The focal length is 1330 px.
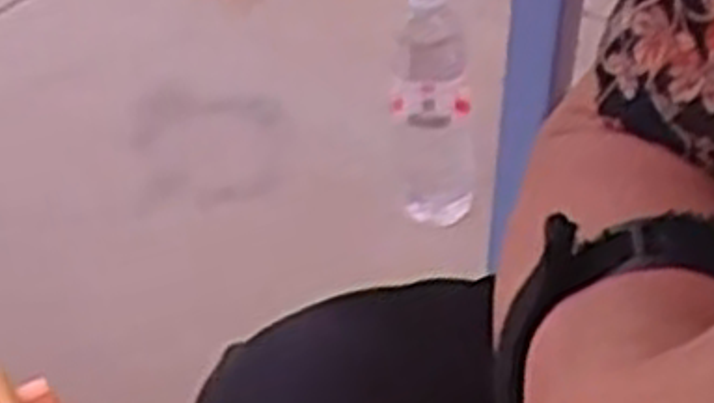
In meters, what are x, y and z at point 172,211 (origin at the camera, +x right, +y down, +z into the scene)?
(-0.172, 0.010, 1.256)

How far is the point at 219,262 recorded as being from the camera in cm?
120.6

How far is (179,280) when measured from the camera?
1200 millimetres

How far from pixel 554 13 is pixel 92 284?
0.702 m

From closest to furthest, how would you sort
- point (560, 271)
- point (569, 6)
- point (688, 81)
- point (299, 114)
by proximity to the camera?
point (560, 271)
point (688, 81)
point (569, 6)
point (299, 114)

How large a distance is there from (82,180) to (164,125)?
137 mm

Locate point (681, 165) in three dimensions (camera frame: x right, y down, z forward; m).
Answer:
(0.078, -0.009, 0.319)

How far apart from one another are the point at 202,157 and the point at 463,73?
0.356m

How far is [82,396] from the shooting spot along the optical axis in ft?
3.814

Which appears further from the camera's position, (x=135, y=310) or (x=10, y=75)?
(x=10, y=75)

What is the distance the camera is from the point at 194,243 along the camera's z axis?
1.203 meters

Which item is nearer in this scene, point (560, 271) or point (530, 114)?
point (560, 271)

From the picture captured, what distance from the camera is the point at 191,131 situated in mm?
1371

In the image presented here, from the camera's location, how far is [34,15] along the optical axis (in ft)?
4.991

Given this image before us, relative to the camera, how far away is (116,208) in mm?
1249

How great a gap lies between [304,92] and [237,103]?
76 millimetres

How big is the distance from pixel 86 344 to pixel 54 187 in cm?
19.1

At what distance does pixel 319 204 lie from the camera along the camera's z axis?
1226 millimetres

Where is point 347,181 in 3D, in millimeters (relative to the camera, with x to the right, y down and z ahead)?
(-8, -18, 1233)

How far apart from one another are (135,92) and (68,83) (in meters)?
0.075

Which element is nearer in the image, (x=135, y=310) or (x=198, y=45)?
(x=135, y=310)

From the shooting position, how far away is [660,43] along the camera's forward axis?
0.313m

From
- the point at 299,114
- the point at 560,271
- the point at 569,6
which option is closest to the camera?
the point at 560,271
